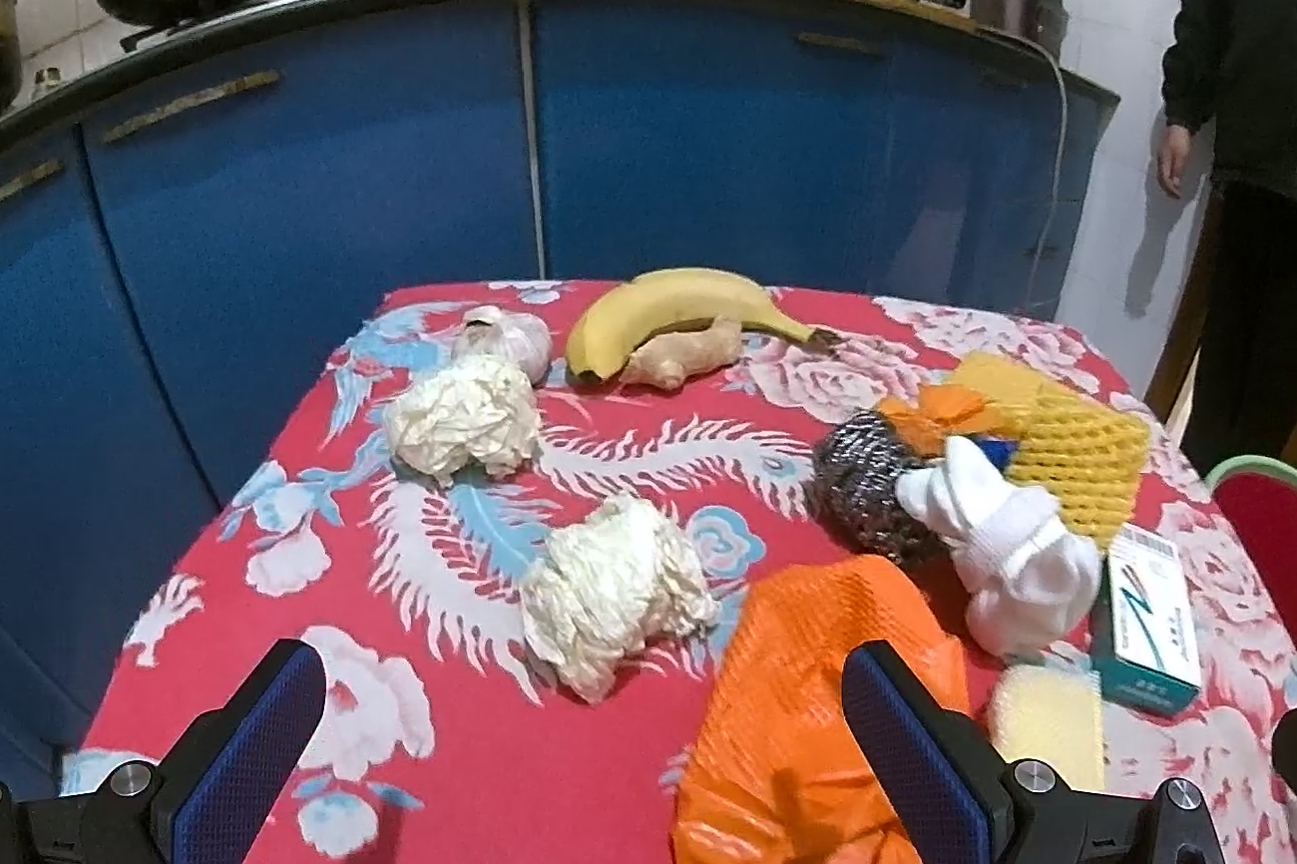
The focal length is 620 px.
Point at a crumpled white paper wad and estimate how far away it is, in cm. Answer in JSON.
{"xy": [609, 594], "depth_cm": 17.4}
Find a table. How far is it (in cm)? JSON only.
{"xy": [504, 863], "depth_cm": 14.6}
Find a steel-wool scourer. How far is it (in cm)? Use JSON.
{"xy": [868, 499], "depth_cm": 21.3}
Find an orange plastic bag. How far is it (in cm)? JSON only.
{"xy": [803, 783], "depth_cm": 14.6}
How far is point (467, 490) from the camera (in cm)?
26.9
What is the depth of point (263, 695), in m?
0.086
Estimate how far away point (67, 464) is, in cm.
42.7
